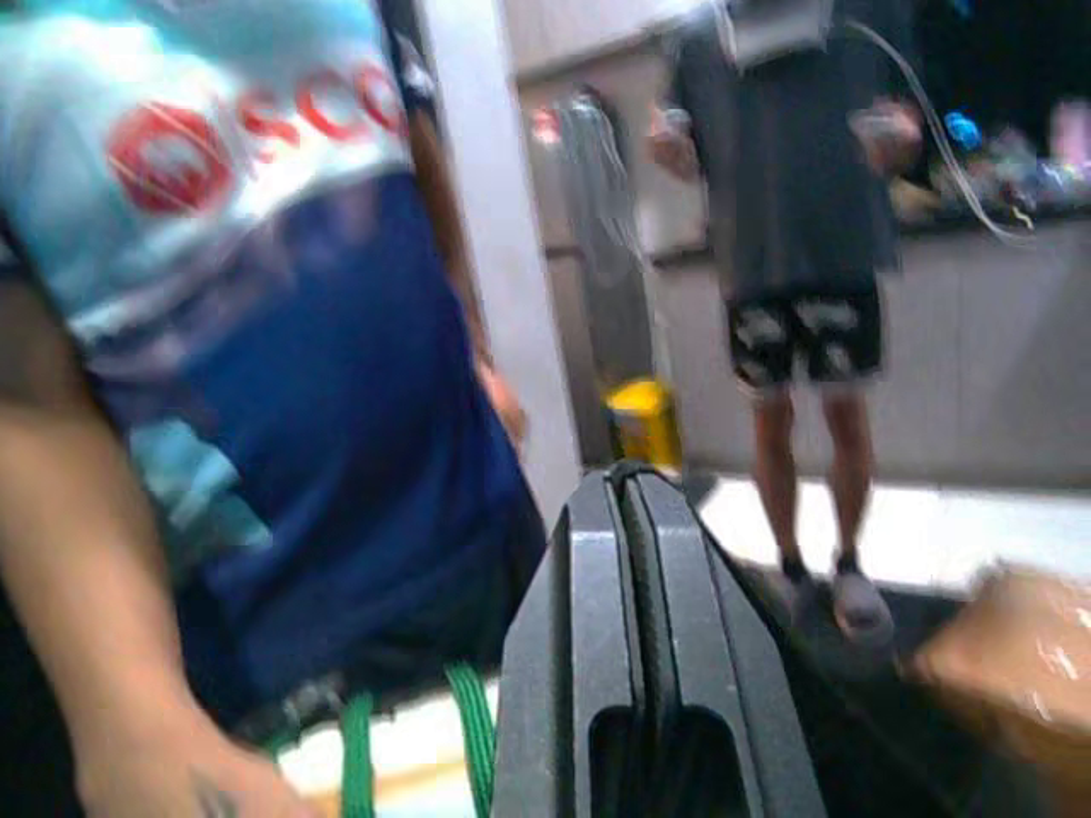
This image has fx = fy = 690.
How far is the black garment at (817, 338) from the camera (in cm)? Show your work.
True span ~ 24.4 cm
Endpoints: (730, 348), (881, 332)
Span in the image = sqrt((881 - 730)**2 + (348 - 332)**2) = 152 px
Depth = focal length * true span / span in the image = 690 * 24.4 / 152 = 110.8 cm
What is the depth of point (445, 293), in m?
0.512
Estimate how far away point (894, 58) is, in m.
0.959
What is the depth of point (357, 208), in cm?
45.0
